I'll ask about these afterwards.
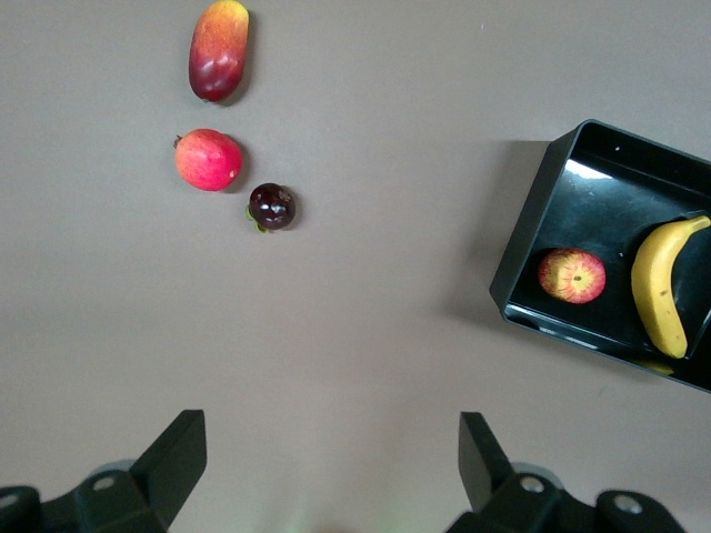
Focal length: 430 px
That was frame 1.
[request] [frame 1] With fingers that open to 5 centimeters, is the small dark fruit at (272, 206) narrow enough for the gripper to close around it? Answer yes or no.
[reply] No
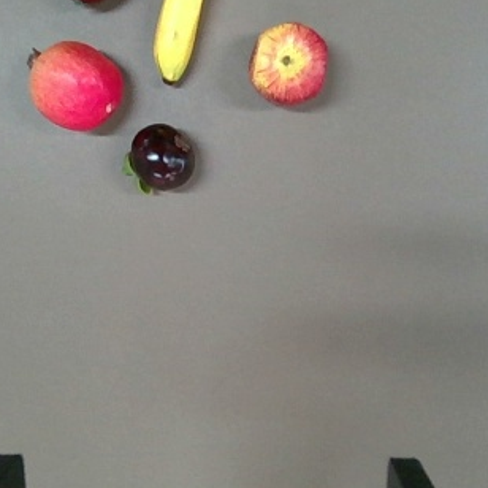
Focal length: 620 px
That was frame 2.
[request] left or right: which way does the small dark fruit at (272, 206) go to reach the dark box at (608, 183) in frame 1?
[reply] Right
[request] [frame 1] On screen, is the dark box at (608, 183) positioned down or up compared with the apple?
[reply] Up
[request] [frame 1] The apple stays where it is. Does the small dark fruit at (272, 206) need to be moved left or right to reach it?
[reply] Right
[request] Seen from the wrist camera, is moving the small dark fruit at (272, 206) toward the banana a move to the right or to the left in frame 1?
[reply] Right
